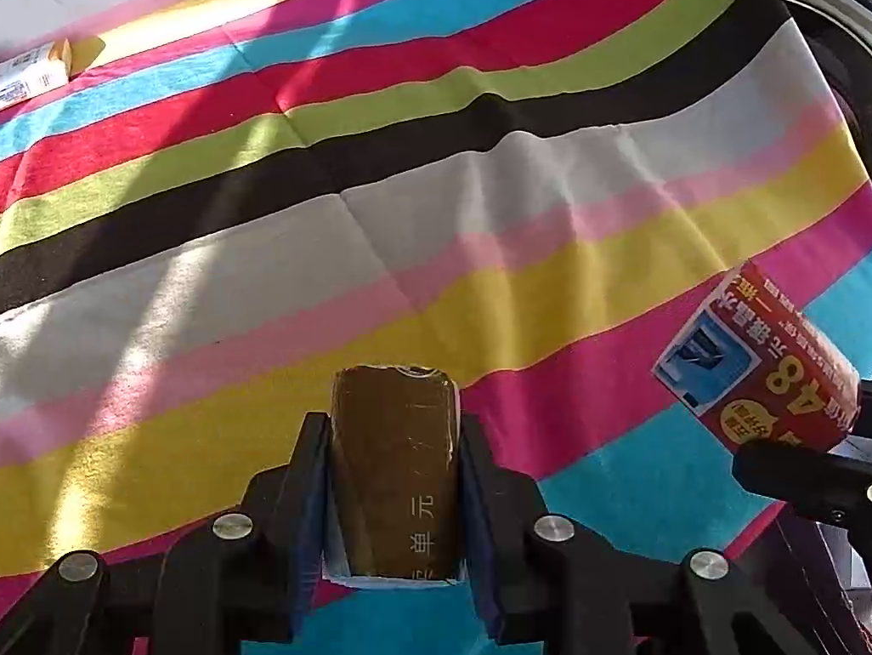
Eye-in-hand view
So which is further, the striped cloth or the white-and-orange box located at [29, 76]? The white-and-orange box sits farther back.
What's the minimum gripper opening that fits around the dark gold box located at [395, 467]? It's about 2.6 cm across.
